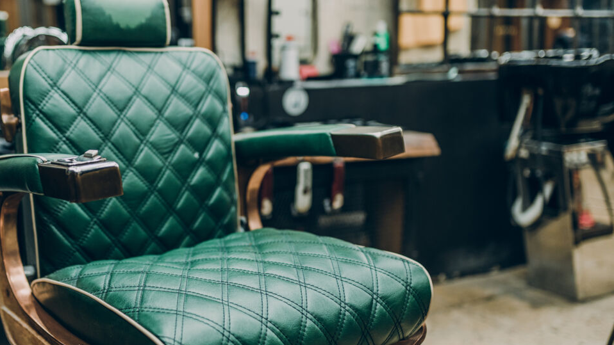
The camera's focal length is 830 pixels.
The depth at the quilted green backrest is 1.68m.
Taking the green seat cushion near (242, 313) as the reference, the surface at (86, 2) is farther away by 0.35m.
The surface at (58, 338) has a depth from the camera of 1.35m.
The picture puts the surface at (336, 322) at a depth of 1.33m.
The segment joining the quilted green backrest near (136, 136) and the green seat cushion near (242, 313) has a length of 0.55m.
